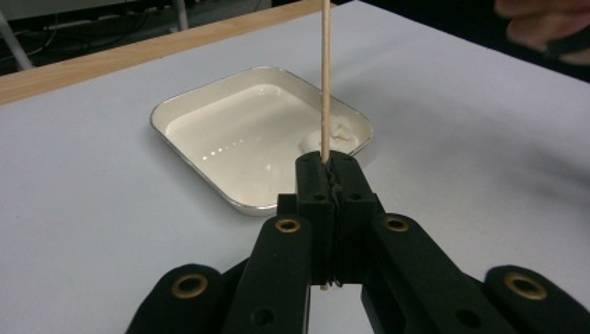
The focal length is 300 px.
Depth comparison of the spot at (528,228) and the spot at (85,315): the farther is the spot at (528,228).
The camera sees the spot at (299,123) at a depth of 11.3 inches.
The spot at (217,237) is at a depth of 7.8 inches.
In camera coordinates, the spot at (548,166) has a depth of 11.1 inches.
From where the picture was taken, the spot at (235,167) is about 9.5 inches away.
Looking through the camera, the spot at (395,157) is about 10.6 inches away.
